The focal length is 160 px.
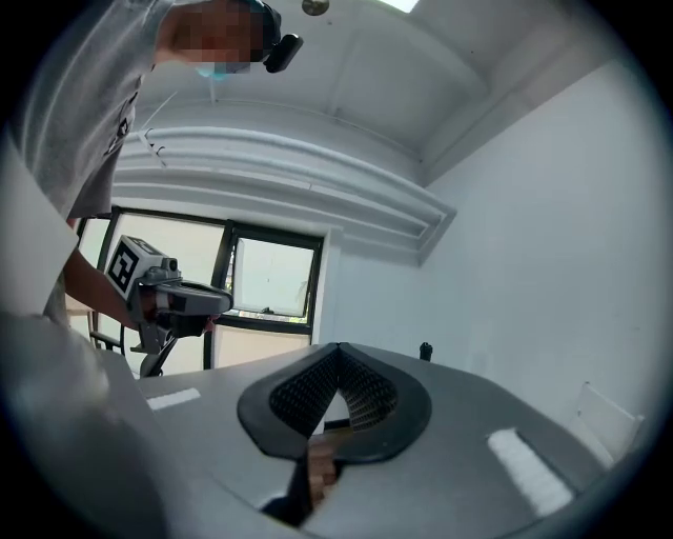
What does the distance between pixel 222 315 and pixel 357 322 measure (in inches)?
46.85

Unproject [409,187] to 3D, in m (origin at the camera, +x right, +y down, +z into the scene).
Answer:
(0.528, -0.581, 1.052)

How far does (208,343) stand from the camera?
1.090m

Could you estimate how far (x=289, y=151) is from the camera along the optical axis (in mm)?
819

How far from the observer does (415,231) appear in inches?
65.85

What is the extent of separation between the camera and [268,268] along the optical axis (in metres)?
1.557

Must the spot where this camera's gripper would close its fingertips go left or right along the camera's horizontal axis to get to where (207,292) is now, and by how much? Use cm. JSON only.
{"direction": "left", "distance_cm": 16.8}

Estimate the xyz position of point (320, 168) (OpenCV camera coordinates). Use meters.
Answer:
(-0.132, -0.701, 1.036)

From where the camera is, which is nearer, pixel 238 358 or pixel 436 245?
pixel 238 358

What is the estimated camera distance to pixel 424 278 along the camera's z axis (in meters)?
1.529

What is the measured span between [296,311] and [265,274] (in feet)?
1.657

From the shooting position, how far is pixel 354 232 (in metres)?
1.451

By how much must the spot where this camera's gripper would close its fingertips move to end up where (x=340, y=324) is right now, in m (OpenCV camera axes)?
(0.020, 0.427, 1.144)

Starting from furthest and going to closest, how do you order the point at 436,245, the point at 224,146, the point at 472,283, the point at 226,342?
the point at 436,245 > the point at 226,342 > the point at 472,283 > the point at 224,146

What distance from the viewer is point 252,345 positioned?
1268 mm

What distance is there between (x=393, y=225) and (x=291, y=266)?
45.50 inches

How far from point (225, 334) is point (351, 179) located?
1.702m

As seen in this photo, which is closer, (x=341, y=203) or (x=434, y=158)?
(x=341, y=203)

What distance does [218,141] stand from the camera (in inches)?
28.13

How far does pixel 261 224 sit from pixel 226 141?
0.765m

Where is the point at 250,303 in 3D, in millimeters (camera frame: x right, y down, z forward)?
(-921, 395, 1518)

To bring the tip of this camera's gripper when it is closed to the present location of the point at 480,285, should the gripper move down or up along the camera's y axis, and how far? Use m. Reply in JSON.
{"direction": "down", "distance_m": 0.094}

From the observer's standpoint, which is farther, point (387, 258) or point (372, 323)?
point (387, 258)

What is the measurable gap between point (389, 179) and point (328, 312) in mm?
1074

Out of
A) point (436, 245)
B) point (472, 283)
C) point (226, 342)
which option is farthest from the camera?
point (436, 245)

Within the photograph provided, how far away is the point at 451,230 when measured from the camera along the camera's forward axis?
4.152ft

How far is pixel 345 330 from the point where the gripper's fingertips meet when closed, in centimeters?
124.6
